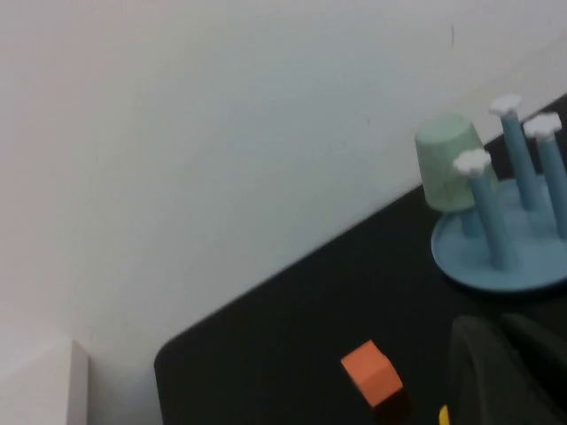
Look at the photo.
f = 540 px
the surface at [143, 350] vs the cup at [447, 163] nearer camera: The cup at [447, 163].
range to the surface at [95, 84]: 0.614 m.
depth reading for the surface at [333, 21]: 0.676 m.
